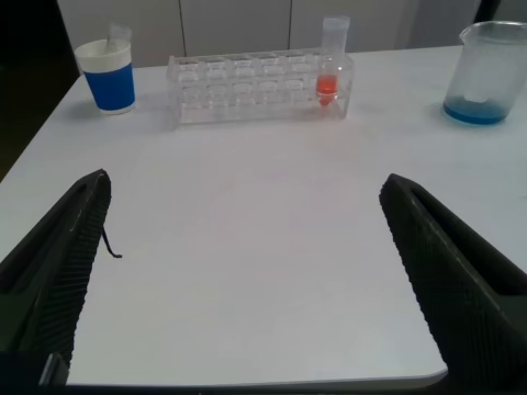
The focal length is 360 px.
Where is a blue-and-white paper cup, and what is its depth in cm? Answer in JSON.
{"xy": [104, 66], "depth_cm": 48.2}
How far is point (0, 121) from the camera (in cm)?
228.9
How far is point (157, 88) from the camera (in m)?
0.600
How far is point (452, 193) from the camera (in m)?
0.357
